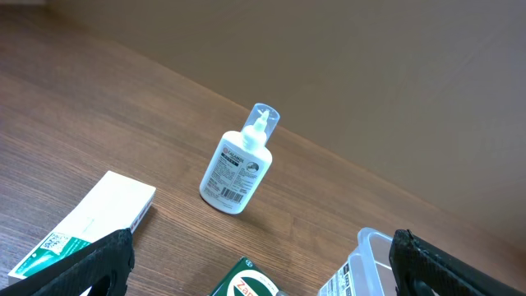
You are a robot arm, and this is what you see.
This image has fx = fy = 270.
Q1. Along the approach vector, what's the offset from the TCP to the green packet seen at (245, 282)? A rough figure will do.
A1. 9 centimeters more.

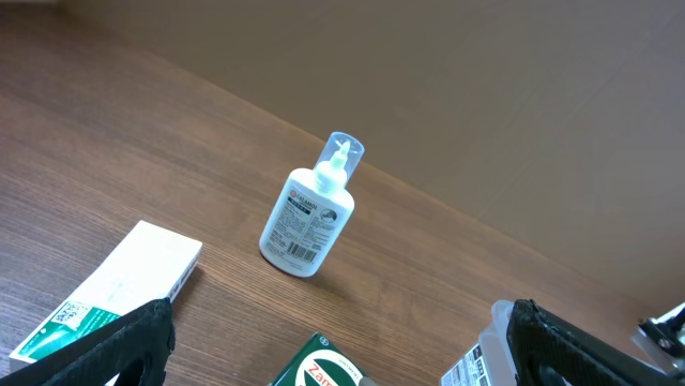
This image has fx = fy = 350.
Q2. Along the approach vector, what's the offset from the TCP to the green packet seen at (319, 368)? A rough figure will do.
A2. 9 centimeters more.

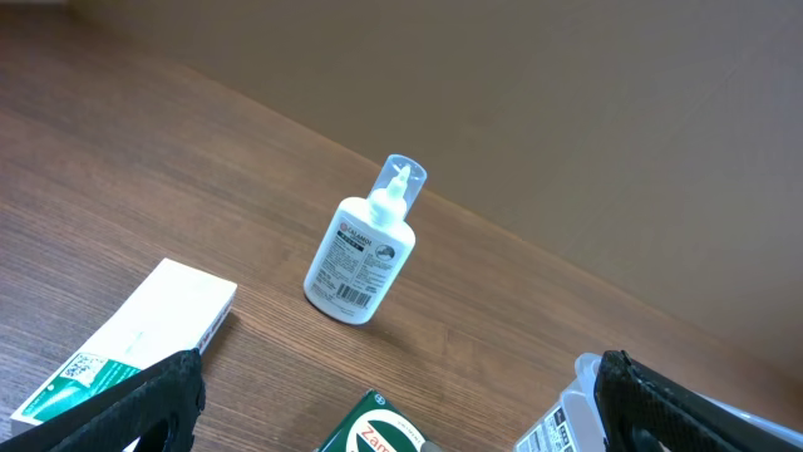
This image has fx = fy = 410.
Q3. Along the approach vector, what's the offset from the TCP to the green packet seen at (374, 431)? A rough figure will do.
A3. 9 centimeters more.

